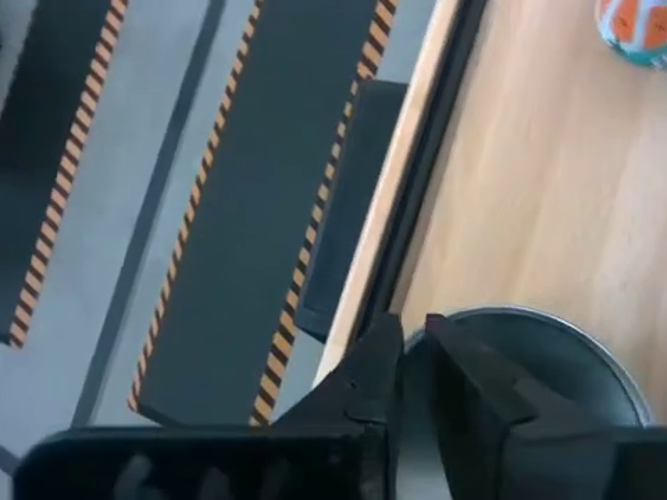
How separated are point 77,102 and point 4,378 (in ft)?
3.290

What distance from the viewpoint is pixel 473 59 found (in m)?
0.213

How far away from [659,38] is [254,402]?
48.79 inches

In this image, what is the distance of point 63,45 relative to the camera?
1.752m

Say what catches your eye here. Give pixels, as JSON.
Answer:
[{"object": "can", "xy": [534, 364]}]

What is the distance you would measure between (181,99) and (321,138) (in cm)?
55.1

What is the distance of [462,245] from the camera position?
0.203 metres

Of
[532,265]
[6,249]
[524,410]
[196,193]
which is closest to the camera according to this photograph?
[524,410]

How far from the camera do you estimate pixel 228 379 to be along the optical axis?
50.77 inches

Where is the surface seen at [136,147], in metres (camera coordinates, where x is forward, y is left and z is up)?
(1.550, 0.647, 0.338)

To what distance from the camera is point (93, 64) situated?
1679 millimetres

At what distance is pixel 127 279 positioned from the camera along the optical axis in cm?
149.7

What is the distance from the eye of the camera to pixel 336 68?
1264 mm

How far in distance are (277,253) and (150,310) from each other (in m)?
0.481

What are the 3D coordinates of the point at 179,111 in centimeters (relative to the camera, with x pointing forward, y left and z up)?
(149.9, 49.2, 44.6)

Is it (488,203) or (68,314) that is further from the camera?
(68,314)

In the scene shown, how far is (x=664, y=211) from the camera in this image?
6.80 inches

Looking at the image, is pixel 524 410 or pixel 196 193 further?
pixel 196 193
